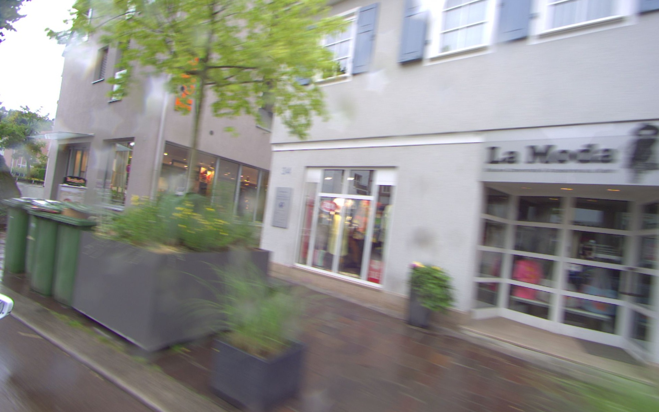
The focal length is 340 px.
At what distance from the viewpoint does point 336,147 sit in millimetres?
7068

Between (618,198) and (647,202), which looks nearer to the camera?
(647,202)

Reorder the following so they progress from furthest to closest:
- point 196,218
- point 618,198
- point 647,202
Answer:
point 618,198
point 647,202
point 196,218

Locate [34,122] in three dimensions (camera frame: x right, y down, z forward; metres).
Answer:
(-40.44, -12.23, 46.20)

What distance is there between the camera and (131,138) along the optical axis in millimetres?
11387

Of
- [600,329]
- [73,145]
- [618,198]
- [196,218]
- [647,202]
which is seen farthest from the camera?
[73,145]

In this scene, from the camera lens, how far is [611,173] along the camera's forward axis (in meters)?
4.24

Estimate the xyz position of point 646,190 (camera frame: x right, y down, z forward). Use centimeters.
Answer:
(390, -29, 418)

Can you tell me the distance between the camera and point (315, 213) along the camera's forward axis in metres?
8.79

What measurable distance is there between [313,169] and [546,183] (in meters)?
4.44

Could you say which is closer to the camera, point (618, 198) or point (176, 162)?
point (618, 198)

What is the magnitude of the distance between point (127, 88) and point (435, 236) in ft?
15.7

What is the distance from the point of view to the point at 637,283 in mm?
4988

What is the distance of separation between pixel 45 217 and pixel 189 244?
6.90 feet

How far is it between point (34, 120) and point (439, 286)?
60575 millimetres

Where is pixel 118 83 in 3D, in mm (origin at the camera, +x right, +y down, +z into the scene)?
(-2451, -1459, 3913)

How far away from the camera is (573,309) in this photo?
5578 mm

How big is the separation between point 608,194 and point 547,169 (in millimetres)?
1301

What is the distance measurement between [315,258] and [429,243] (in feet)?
9.78

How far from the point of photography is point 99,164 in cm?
1274

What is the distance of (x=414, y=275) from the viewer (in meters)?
5.02

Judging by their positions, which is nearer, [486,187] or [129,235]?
[129,235]

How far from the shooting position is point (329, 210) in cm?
716
